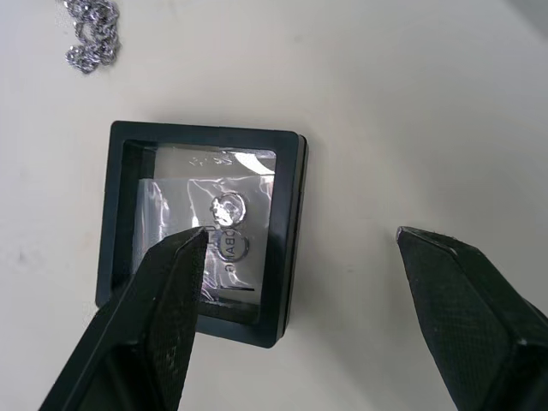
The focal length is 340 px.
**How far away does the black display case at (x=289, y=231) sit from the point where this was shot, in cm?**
Around 11.1 centimeters.

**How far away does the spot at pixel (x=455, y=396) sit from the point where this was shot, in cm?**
Around 6.9 centimeters.

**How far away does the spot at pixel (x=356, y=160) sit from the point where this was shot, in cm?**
Around 12.0 centimeters.

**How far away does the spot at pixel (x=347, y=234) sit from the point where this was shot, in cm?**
Around 12.0 centimeters.

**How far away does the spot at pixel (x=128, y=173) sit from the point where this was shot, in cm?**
Around 13.2 centimeters.

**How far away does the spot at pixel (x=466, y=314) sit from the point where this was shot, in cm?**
Around 6.6 centimeters.

